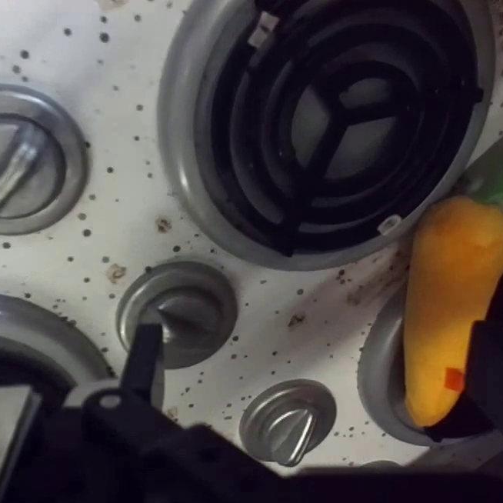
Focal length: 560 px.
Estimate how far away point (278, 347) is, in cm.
27.3
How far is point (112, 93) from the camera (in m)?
0.20
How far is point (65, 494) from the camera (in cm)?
9.9
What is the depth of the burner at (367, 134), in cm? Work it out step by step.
Actual size ≈ 12.4 cm
Endpoints: (165, 134), (478, 134)
Size in pixels = 478 - 165 = 313 px
Depth = focal length * actual size / size in pixels = 560 * 12.4 / 313 = 22.2 cm
